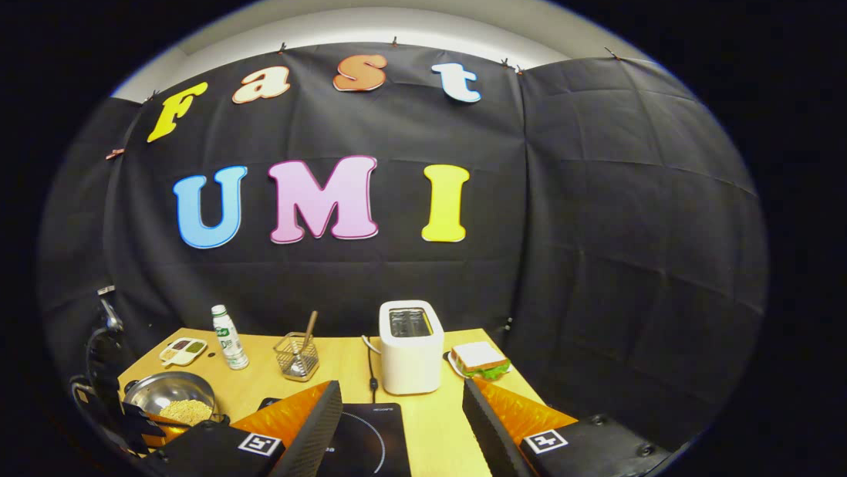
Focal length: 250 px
Operator: Determine the physical width of the white toaster at (412, 334). No need to be exact.
Robot: ~12 cm
Operator: What is the true 3D distance from the sandwich at (480, 361) to the white toaster at (412, 334)? No need to be exact.
Robot: ~19 cm
Operator: Can you tell how far the sandwich at (480, 361) is from the camera? No need to be exact.
Robot: ~52 cm
